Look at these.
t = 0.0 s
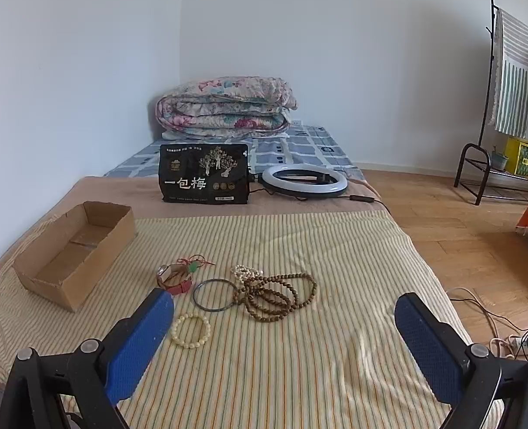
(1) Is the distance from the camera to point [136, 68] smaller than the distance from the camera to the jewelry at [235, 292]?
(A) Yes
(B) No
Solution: B
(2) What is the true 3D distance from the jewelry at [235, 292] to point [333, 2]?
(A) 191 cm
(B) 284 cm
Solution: A
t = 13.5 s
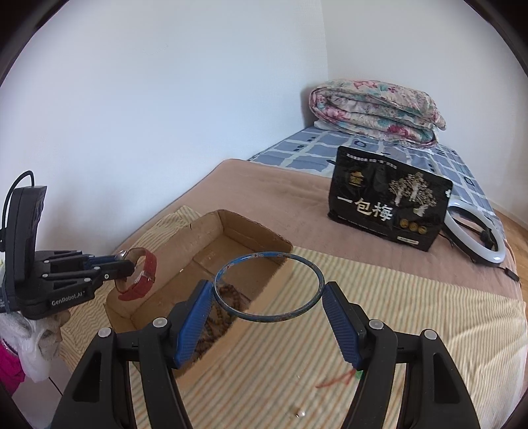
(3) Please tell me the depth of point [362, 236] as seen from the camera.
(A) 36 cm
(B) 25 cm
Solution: A
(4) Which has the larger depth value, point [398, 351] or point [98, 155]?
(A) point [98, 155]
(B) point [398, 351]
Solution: A
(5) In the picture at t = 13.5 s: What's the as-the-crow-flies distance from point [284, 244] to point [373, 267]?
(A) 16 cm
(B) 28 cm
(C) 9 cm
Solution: A
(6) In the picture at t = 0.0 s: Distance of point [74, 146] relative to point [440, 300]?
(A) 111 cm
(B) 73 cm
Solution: A
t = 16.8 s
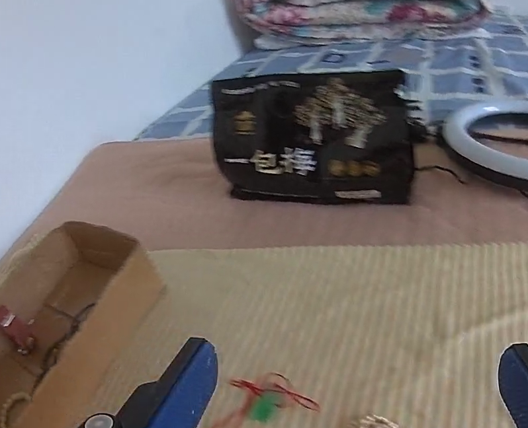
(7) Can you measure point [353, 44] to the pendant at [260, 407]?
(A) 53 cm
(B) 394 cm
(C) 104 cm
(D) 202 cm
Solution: C
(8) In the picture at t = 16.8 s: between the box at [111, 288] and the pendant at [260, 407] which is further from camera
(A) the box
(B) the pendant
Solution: A
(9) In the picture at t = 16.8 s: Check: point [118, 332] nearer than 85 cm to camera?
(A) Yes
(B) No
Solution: A
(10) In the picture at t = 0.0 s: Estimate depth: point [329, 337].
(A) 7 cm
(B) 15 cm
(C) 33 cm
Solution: C
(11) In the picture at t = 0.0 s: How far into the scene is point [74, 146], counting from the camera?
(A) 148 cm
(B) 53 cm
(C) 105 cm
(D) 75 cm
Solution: D
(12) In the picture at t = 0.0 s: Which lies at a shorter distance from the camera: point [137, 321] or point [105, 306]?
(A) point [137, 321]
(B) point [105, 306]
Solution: A
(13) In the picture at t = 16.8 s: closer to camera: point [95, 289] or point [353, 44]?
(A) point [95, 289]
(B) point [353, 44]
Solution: A
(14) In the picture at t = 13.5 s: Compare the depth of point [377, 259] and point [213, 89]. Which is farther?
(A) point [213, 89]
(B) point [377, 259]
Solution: A
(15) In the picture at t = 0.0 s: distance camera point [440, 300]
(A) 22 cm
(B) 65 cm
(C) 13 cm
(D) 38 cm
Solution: D
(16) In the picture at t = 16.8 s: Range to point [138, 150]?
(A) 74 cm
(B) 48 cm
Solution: A
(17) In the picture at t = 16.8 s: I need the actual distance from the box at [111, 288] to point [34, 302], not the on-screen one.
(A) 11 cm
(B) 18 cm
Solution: B
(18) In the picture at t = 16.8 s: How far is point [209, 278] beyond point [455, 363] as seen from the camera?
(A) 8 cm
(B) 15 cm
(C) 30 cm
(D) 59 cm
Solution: B
